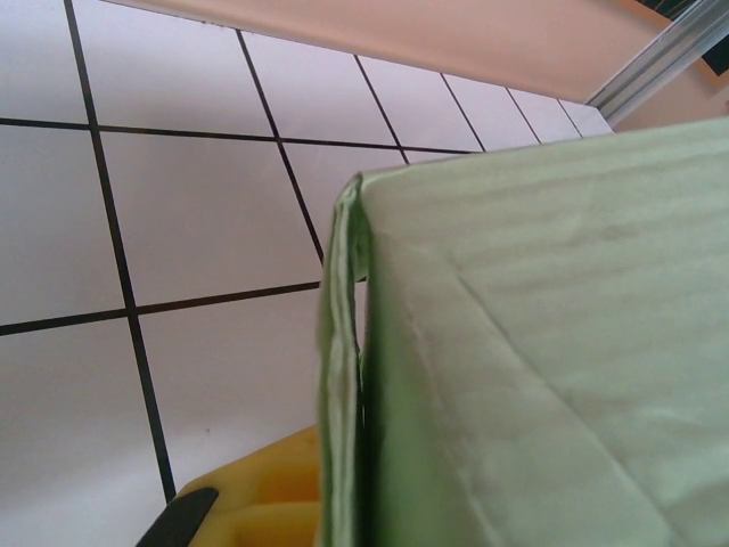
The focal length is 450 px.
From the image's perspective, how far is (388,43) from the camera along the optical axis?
0.406 metres

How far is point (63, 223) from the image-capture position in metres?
0.191

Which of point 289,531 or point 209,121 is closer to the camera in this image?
point 289,531

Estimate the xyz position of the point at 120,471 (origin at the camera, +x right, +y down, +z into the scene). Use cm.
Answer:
(-8.7, 7.0, 16.0)

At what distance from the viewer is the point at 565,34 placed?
490mm

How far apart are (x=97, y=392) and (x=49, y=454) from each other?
0.080 feet

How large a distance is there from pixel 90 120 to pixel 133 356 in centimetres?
12.5

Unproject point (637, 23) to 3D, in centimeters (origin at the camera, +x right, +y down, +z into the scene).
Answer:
(32.1, -29.5, 52.0)

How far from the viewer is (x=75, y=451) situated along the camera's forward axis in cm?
15.7

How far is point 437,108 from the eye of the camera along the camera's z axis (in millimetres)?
390

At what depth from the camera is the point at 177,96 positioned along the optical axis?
255 millimetres

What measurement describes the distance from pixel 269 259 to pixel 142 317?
68 mm

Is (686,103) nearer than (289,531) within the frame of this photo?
No

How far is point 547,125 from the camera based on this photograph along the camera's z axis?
48.9 centimetres

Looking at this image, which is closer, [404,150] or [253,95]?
[253,95]

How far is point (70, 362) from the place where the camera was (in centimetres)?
16.9

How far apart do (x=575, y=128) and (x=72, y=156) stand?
1.688 ft

